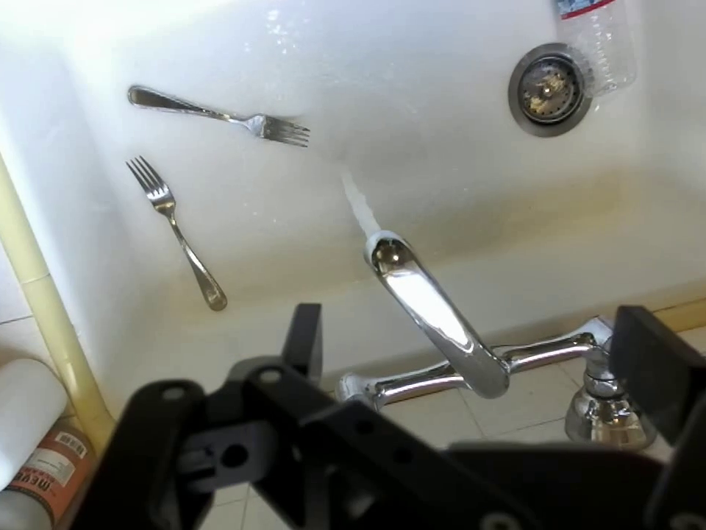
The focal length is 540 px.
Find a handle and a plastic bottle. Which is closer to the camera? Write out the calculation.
Handle: at (215, 299), depth ≈ 70.3 cm
Plastic bottle: at (591, 26), depth ≈ 62.7 cm
Compare the depths: 62.7 < 70.3
Closer to the camera: plastic bottle
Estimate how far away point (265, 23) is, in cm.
62.1
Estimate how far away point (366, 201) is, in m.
0.695
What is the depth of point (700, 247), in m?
0.697
